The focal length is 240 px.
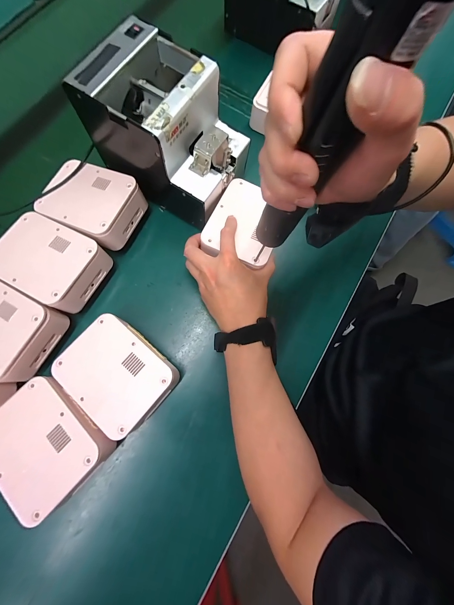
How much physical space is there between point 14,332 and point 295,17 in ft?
2.16

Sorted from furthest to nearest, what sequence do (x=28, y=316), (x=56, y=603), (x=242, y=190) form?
1. (x=56, y=603)
2. (x=242, y=190)
3. (x=28, y=316)

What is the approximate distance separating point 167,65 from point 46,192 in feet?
0.77

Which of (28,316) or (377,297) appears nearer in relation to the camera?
(28,316)

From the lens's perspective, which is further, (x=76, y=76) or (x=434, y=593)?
(x=76, y=76)

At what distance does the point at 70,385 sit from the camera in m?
0.28

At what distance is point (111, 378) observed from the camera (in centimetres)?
28.1

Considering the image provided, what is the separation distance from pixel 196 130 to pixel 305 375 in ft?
1.24

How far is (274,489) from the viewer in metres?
0.23

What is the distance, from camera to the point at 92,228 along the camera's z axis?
0.31 meters

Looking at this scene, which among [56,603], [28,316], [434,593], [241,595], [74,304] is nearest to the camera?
[434,593]

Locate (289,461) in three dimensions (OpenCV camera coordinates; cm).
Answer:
(6.4, 16.5, 24.3)

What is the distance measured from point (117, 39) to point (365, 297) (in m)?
0.56

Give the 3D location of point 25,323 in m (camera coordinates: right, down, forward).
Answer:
(-0.237, 0.025, 0.278)

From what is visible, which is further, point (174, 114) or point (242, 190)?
point (242, 190)

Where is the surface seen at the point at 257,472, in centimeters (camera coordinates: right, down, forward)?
(3.2, 18.1, 25.1)

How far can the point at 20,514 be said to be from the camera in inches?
9.35

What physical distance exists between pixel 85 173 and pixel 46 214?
80 mm

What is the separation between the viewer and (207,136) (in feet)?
0.98

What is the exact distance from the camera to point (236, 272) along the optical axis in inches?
11.13

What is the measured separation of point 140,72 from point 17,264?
0.29m

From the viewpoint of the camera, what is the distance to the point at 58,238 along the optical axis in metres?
0.31

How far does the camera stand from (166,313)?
35.3 centimetres
